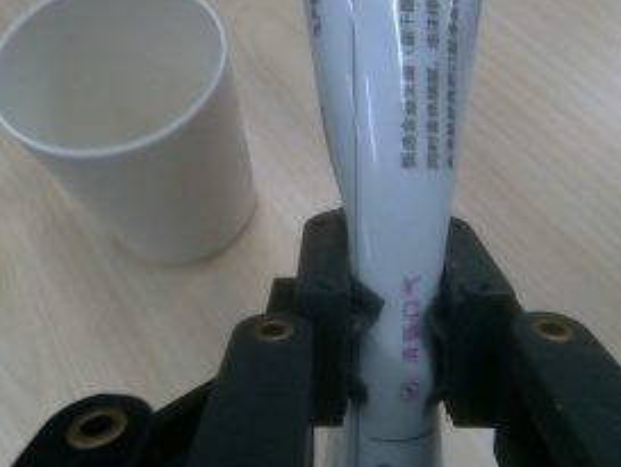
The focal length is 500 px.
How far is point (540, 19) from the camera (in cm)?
30.2
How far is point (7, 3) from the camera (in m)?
0.308
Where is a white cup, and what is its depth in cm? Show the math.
Position in the image: (114, 94)
Opposite edges: (42, 3), (252, 212)
Size in pixels = √((252 − 42)² + (212 − 3)²) = 296 px
True size ≈ 11.4 cm
Distance = focal length × true size ÷ size in pixels = 500 × 11.4 ÷ 296 = 19.3 cm
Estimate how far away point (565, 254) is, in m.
0.234
